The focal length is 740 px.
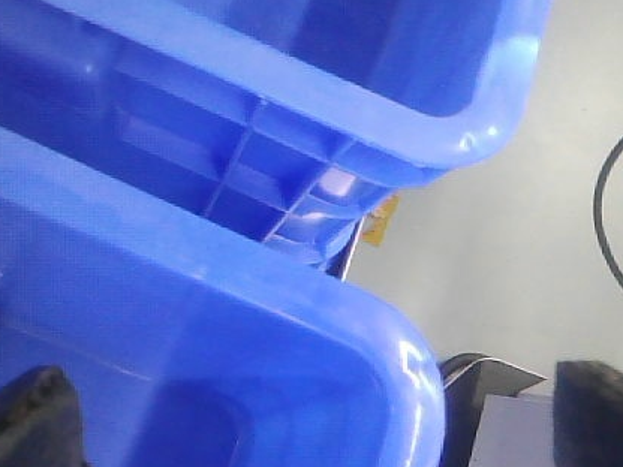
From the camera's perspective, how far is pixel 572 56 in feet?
4.418

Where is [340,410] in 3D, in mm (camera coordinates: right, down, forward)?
(8, 51, 213)

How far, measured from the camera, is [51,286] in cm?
23.6

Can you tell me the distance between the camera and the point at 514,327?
1155mm

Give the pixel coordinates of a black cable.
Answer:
(619, 276)

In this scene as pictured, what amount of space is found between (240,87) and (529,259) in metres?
1.070

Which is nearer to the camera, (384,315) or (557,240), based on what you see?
(384,315)

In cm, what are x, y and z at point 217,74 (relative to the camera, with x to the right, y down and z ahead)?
(-2.5, -4.2, 19.5)

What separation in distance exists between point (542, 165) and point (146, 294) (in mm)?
1148

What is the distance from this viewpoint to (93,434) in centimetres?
31.1

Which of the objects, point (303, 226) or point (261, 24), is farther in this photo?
point (261, 24)

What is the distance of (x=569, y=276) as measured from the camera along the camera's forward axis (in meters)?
1.197

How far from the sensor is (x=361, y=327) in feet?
0.609

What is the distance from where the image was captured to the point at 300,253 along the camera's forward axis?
31.5 centimetres

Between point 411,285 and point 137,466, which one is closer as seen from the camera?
point 137,466

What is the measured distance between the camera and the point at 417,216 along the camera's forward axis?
118.6 centimetres

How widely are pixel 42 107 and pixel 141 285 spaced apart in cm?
7.8

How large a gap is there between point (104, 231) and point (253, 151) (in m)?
0.076
